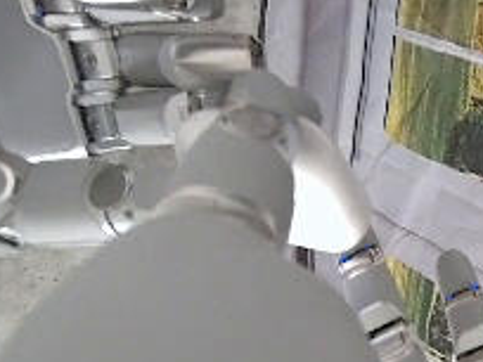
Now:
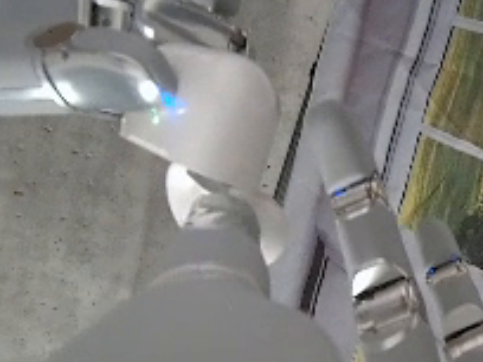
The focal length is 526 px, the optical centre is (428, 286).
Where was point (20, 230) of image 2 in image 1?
hidden
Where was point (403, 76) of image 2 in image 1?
out of view
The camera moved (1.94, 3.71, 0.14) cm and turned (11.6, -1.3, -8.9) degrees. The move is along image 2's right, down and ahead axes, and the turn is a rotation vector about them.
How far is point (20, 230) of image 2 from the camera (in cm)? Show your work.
Match in image 1: hidden, so can't triangulate
Depth ≈ 76.1 cm
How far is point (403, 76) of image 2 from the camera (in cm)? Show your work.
Match in image 1: out of view, so can't triangulate
Depth ≈ 73.1 cm
